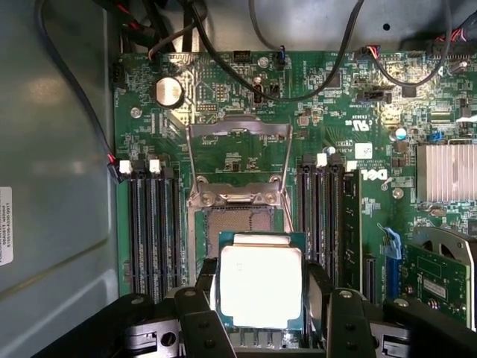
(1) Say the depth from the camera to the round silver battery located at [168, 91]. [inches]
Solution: 8.3 in
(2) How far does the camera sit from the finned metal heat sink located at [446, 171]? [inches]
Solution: 8.3 in
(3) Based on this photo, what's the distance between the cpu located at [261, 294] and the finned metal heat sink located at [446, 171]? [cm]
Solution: 16.8 cm
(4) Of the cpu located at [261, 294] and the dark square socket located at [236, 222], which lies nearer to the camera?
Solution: The cpu
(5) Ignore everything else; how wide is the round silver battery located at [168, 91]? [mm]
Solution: 21 mm
